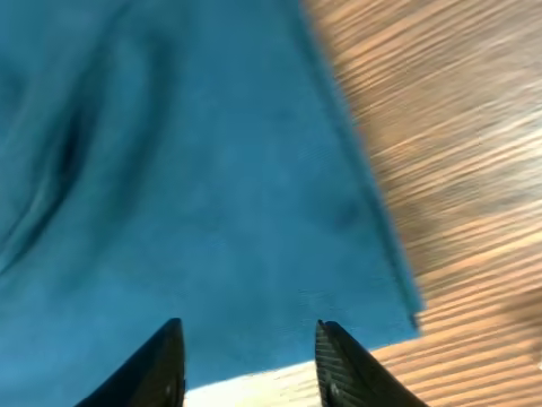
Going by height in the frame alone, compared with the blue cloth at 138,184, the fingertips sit lower.
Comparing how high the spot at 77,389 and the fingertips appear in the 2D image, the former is lower.
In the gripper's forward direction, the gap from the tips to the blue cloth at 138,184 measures 6.4 cm.
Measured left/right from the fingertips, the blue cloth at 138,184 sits 4.8 cm to the left.
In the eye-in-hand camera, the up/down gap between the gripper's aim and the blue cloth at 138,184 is 1.7 cm up.
